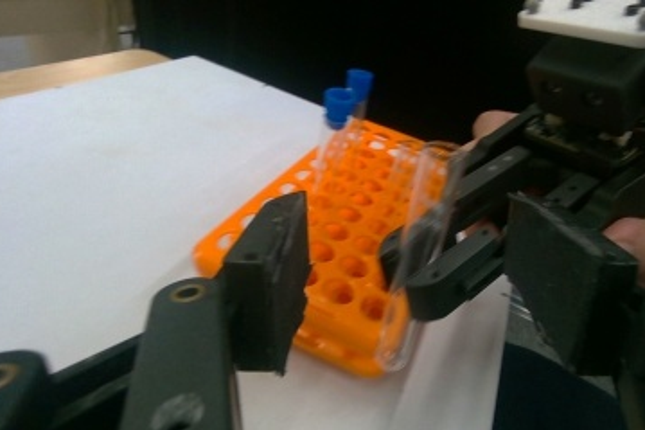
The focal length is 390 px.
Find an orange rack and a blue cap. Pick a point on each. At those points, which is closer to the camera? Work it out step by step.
Orange rack: pixel (356, 211), depth ≈ 27.6 cm
Blue cap: pixel (338, 96), depth ≈ 22.1 cm
Depths: 22.1 < 27.6
Closer to the camera: blue cap
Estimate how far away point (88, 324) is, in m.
0.22
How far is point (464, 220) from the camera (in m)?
0.18
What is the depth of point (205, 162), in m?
0.36
